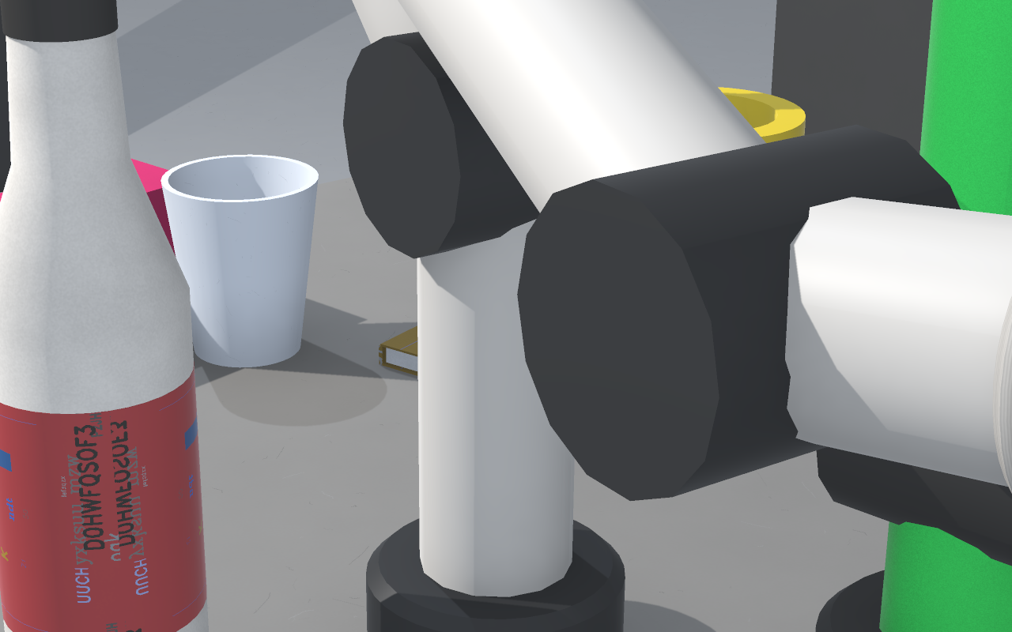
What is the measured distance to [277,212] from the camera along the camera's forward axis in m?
0.814

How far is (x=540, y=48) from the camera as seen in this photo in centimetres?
42.8

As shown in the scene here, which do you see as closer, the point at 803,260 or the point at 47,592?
the point at 803,260

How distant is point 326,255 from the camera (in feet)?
3.207

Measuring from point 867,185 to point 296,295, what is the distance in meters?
0.496

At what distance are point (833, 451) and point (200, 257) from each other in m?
0.357

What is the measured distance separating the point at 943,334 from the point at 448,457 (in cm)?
26.9

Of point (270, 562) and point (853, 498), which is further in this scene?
point (270, 562)

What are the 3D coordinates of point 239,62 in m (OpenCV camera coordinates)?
(-0.638, -0.606, 4.629)

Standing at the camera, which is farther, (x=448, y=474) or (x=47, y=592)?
(x=448, y=474)

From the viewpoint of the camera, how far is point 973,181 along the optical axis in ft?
1.652

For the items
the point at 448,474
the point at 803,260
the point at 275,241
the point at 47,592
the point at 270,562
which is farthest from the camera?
the point at 275,241

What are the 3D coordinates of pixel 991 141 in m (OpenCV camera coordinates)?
(0.125, -0.045, 0.497)

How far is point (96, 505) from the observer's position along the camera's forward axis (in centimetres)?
53.5

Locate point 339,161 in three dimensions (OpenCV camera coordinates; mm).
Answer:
(-335, -311, 3898)

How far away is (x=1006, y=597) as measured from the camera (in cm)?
54.4

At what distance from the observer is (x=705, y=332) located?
34.4cm

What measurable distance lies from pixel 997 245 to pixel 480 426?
0.850ft

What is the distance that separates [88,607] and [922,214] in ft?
0.958

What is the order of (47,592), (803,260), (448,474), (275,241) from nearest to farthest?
(803,260)
(47,592)
(448,474)
(275,241)

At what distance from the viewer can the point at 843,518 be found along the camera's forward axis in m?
0.718

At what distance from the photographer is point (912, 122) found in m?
1.216

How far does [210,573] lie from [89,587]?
133 millimetres
